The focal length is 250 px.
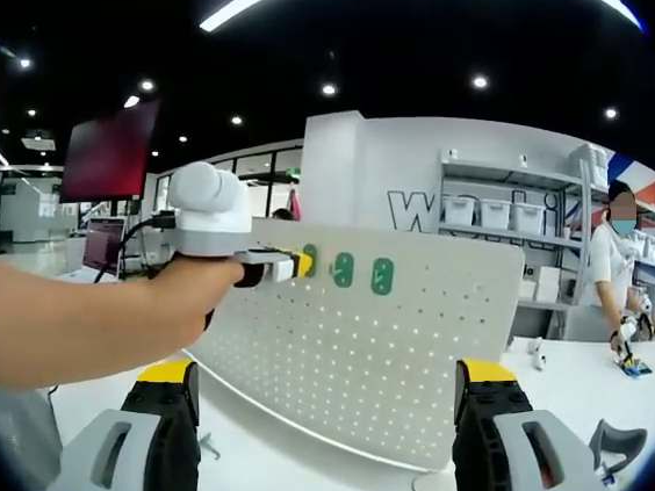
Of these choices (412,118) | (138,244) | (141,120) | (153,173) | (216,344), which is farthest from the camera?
(153,173)

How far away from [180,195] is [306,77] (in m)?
3.28

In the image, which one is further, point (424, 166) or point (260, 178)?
point (260, 178)

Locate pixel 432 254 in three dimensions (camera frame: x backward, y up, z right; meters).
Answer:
(-0.258, -0.010, 0.118)

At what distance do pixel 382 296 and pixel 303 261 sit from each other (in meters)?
0.10

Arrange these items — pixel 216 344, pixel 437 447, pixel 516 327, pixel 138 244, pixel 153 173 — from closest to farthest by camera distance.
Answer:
pixel 437 447 → pixel 216 344 → pixel 516 327 → pixel 138 244 → pixel 153 173

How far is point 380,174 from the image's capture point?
273.2cm

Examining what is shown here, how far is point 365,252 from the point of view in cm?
29.8

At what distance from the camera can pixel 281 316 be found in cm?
36.5

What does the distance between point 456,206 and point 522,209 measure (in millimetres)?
595

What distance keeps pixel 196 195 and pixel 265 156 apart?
444.7cm

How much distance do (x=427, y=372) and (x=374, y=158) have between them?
281.4 centimetres

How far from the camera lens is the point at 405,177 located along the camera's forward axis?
2.59 m

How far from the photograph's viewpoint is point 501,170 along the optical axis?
1.67 metres

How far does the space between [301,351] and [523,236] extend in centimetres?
205.1

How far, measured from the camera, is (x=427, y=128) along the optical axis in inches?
96.44

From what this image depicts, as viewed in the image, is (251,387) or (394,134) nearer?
(251,387)

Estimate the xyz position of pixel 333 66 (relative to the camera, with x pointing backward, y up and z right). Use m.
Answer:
(-2.366, 2.140, 0.078)

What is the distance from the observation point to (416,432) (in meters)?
0.26

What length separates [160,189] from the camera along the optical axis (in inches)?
221.30

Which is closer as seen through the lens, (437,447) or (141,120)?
(437,447)

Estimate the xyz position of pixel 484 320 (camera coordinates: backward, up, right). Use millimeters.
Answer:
(-227, -85, 178)

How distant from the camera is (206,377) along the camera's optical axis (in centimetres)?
46.4
